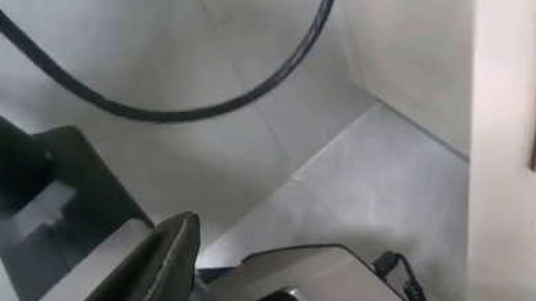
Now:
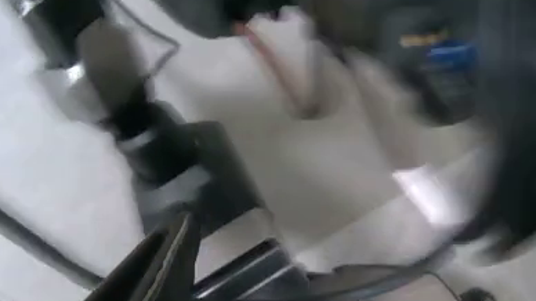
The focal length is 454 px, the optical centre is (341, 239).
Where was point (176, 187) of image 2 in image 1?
[36, 210]
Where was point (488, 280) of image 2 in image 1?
[399, 241]
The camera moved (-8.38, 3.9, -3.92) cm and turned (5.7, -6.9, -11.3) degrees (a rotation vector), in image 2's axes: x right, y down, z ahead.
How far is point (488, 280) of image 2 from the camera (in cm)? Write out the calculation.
Same point in image 1: (399, 241)
Lens distortion: small
Corrected for the turn = (399, 241) rotated by (-5.7, 6.9, 11.3) degrees = (450, 304)
Parallax in x = 450 - 488 = -38 px
Pixels from centre = 450 - 341 = 109 px
Depth = (focal length * move right - pixels from centre * move ahead) / parallax = (454 * (-8.38) - 109 * (-3.92)) / (-38) = (-3804.52 - (-427.28)) / (-38) = -3377.24 / (-38) = 88.9 cm
